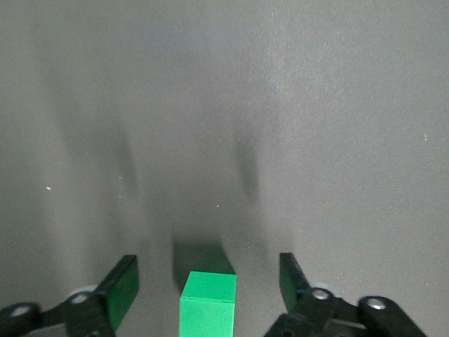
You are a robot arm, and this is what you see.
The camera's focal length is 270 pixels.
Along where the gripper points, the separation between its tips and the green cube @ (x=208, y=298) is 0.7 centimeters.
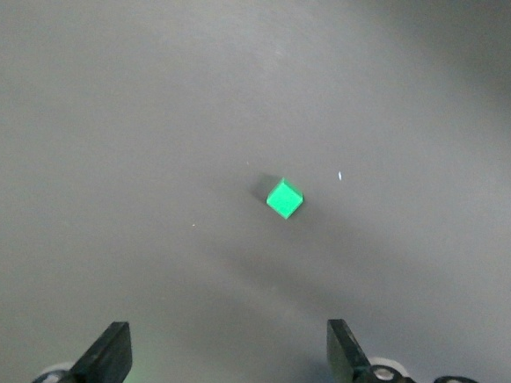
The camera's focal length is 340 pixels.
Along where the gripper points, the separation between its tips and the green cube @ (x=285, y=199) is 31.6 centimeters.
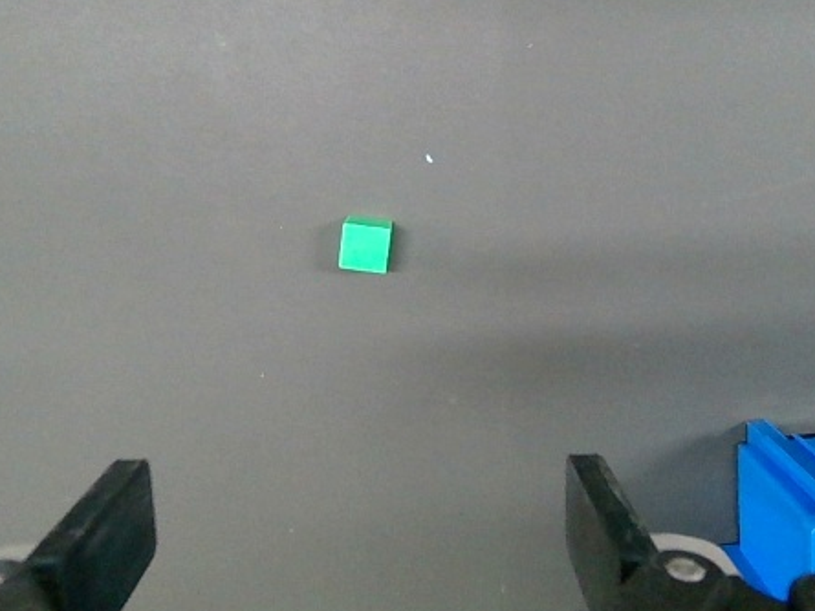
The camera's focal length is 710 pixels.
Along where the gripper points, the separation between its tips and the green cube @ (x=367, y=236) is 39.0 centimeters.
